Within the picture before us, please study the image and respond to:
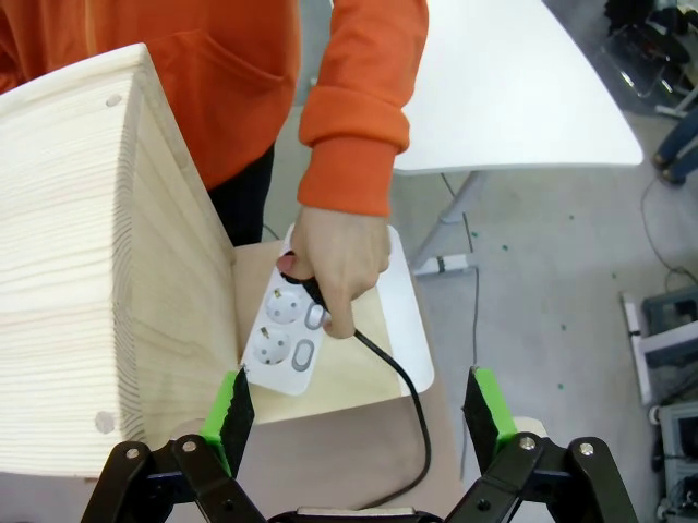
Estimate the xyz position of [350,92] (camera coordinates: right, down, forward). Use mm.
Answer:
(1, -140, 291)

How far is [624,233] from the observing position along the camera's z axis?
1.68 m

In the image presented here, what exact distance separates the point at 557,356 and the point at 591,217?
0.75m

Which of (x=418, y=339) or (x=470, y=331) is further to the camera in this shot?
(x=470, y=331)

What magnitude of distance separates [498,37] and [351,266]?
735mm

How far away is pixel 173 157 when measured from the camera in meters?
0.23

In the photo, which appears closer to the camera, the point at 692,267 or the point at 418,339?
the point at 418,339

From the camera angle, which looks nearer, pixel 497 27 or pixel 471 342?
pixel 497 27

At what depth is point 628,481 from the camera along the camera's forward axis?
1.25m

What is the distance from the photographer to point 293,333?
377mm

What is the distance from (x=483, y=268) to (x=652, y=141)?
1789 mm

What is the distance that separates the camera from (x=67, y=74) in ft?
0.50

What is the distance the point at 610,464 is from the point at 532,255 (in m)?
1.66

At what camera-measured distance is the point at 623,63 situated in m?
2.27

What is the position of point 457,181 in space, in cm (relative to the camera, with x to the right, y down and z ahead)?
(46.8, -38.2, 165.0)

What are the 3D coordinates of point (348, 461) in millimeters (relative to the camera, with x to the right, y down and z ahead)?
(-1, 222, 422)

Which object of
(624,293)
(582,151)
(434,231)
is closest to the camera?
(582,151)

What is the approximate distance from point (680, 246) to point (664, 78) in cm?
164.5

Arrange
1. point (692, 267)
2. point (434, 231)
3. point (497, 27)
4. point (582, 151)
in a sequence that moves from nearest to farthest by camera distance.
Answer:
point (582, 151)
point (497, 27)
point (434, 231)
point (692, 267)

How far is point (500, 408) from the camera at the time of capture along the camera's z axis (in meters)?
0.11

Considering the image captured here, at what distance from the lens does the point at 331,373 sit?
40.4 cm

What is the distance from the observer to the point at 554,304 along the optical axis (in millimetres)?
1501

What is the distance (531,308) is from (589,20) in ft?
9.21
